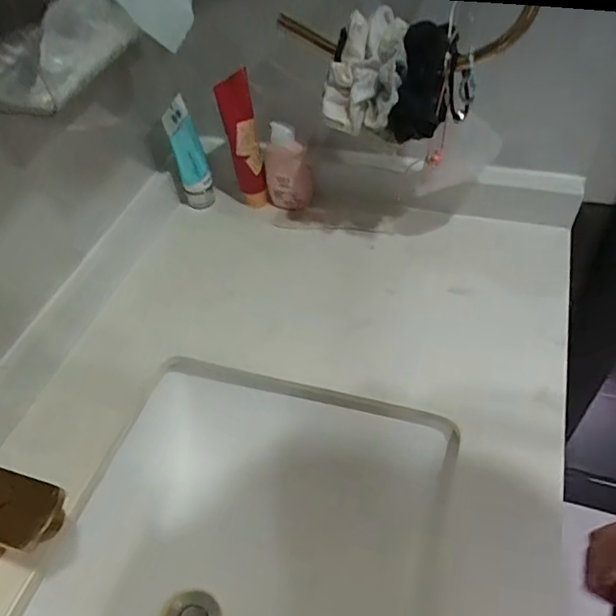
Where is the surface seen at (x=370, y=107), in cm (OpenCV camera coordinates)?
(5.4, -17.2, 45.1)

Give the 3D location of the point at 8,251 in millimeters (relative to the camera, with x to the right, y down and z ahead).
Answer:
(-271, -51, 474)

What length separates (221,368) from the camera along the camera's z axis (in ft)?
1.74

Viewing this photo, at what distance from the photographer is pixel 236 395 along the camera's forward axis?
561 millimetres

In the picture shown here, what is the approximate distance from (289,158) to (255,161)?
1.64 inches

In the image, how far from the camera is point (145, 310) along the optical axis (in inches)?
22.01

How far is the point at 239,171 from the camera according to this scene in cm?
63.5

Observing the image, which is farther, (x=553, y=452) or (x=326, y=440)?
(x=326, y=440)

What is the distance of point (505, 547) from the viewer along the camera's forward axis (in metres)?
0.45

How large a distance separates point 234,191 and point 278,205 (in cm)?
6.3

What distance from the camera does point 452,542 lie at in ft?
1.54

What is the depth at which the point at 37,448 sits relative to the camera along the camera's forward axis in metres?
0.49

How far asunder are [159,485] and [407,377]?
0.29 metres

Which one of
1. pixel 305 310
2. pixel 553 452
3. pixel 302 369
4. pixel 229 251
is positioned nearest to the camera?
pixel 553 452

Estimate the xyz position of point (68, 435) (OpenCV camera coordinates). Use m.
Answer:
(-0.232, 0.123, 0.506)

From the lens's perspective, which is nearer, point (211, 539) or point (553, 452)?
point (553, 452)

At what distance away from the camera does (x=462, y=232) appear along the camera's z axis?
0.62m

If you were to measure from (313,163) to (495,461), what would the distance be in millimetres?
391

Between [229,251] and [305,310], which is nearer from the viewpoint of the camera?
[305,310]

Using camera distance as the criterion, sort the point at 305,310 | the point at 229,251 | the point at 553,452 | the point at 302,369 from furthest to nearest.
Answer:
the point at 229,251 → the point at 305,310 → the point at 302,369 → the point at 553,452

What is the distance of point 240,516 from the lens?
542mm

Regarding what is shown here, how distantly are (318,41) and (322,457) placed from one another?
1.281 feet

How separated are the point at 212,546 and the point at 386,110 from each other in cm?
45.4
